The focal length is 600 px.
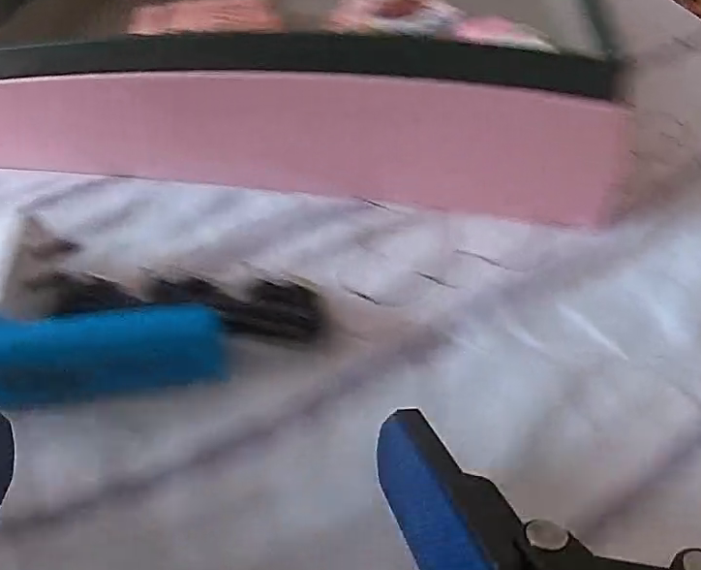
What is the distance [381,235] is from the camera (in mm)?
186

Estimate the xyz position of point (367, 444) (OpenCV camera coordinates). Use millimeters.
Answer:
(5, 38, 140)

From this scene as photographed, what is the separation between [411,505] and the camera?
0.333 feet

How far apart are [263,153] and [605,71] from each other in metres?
0.111

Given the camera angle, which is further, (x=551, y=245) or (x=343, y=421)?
(x=551, y=245)

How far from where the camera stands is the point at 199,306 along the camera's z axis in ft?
0.525

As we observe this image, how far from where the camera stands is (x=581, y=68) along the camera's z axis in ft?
0.486

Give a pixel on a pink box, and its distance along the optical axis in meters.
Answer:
(272, 143), 0.188 meters

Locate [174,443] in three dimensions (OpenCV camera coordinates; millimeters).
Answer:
(-43, 40, 141)

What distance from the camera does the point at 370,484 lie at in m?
0.134

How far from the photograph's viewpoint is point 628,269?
171mm

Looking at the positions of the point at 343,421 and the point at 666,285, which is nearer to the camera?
the point at 343,421

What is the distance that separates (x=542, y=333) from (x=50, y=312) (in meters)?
0.141

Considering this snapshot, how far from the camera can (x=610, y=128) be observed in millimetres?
156

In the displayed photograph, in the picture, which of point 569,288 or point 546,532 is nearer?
point 546,532

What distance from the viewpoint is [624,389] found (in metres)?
0.145

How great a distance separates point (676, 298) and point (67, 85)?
21.3 cm

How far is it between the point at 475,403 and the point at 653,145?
13.5 cm
